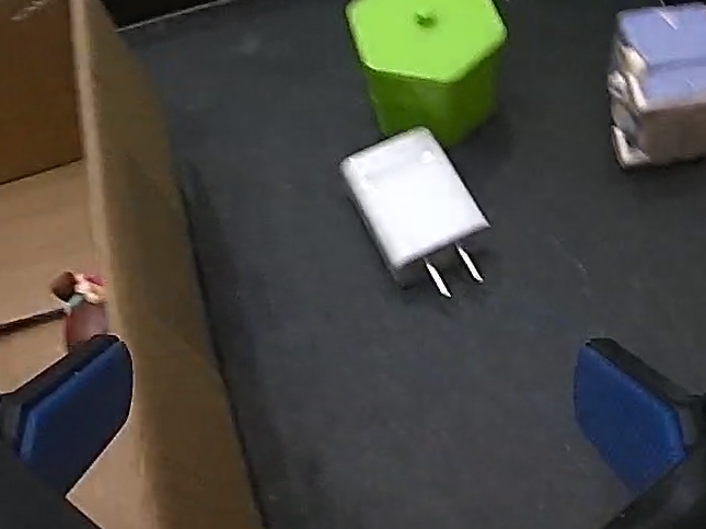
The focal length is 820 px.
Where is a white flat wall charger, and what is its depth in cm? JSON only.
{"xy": [413, 214], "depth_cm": 26.7}
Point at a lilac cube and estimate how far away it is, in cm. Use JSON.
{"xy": [671, 85], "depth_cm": 26.0}
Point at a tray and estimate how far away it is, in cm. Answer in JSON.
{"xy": [547, 394], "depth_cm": 24.5}
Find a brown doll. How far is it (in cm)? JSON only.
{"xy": [81, 298], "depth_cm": 24.3}
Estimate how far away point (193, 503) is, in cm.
17.1
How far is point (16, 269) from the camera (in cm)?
28.1
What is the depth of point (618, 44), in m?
0.282
